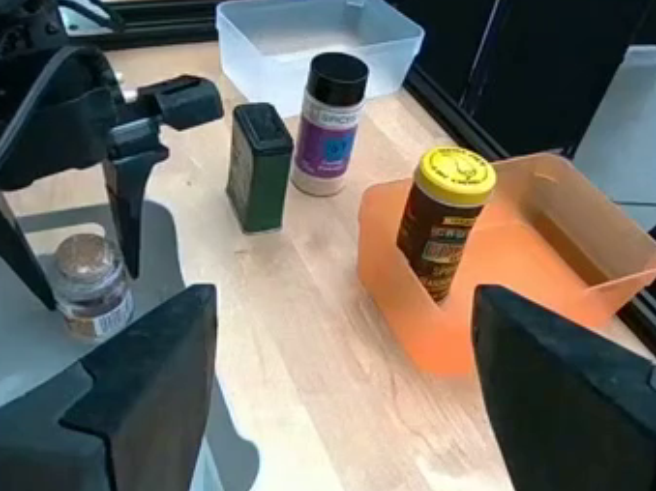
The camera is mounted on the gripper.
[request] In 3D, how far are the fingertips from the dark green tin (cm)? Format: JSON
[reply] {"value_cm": 33.3}
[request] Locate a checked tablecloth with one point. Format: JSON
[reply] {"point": null}
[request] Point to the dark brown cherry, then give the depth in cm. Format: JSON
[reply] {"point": null, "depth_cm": null}
